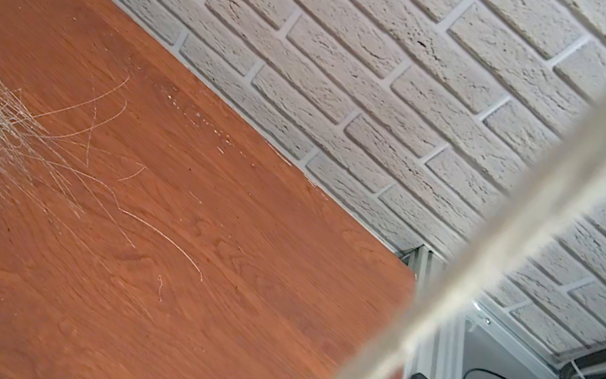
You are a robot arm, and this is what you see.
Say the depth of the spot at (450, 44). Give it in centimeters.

Around 58cm

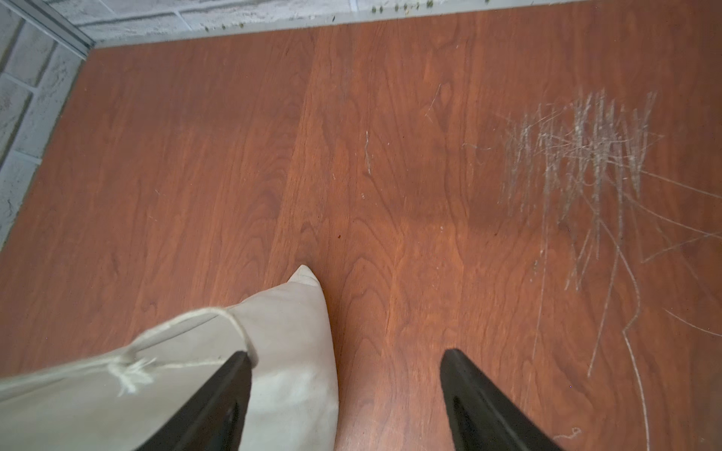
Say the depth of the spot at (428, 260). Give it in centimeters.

Around 26cm

